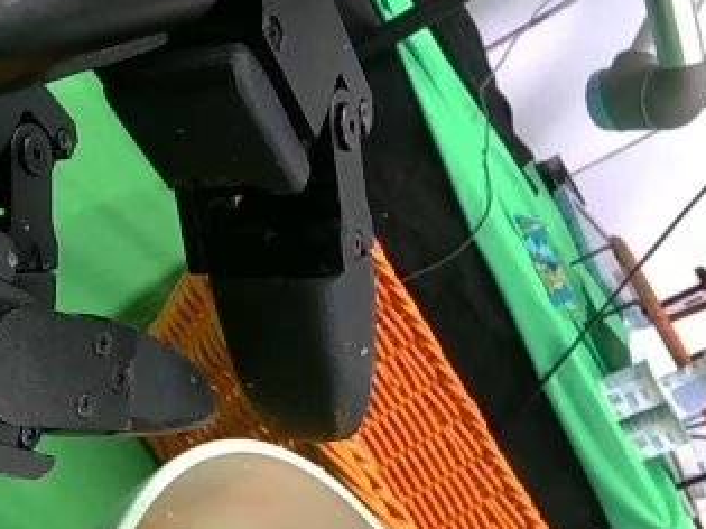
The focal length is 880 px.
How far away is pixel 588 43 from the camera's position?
188.3cm

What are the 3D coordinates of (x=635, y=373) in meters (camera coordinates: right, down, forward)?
(0.320, 0.124, 1.054)

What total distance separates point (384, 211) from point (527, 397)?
0.266 meters

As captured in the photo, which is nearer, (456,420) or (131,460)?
(131,460)

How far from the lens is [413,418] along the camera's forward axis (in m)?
0.489

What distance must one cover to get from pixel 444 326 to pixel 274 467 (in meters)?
0.745

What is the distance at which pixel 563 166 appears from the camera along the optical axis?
5.885 ft

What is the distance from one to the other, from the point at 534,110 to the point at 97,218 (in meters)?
1.634

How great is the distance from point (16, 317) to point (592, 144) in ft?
6.350

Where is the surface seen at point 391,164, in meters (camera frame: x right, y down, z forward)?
(0.039, -0.107, 0.958)

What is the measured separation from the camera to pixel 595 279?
4.837 ft

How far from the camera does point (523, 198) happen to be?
1.227 m

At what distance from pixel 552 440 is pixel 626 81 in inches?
28.86

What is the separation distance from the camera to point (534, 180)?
1.498 meters

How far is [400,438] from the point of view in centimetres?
48.8

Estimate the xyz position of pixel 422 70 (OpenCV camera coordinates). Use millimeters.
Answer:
(73, -210, 967)

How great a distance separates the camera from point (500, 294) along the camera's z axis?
0.990 m

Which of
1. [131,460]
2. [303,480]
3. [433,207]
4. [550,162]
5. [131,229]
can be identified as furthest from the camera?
[550,162]

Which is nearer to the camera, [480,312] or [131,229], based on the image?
[131,229]

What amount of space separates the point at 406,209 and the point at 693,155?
1216 mm

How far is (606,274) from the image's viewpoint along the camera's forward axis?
1435 mm

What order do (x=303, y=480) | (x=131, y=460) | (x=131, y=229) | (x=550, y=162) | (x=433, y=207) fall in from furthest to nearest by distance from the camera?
1. (x=550, y=162)
2. (x=433, y=207)
3. (x=131, y=229)
4. (x=131, y=460)
5. (x=303, y=480)
